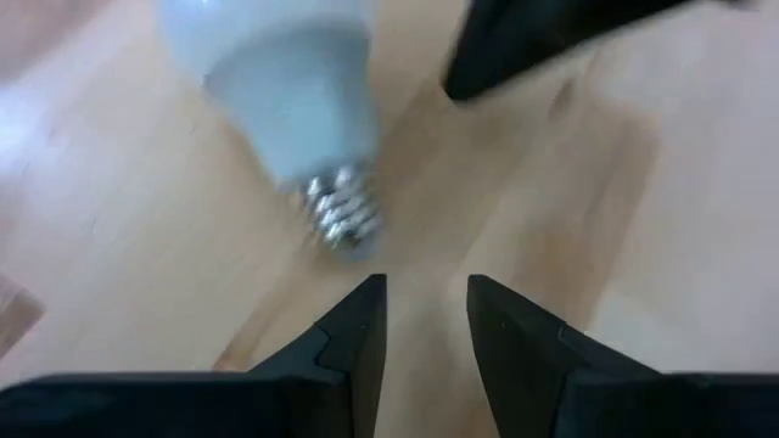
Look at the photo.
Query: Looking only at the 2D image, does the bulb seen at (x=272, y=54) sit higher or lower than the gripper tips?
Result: higher
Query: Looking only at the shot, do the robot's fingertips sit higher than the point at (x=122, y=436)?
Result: yes
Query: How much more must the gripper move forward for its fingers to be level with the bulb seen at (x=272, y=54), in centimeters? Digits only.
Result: 0.8
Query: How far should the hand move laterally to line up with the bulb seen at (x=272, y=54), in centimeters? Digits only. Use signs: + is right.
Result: -4.0
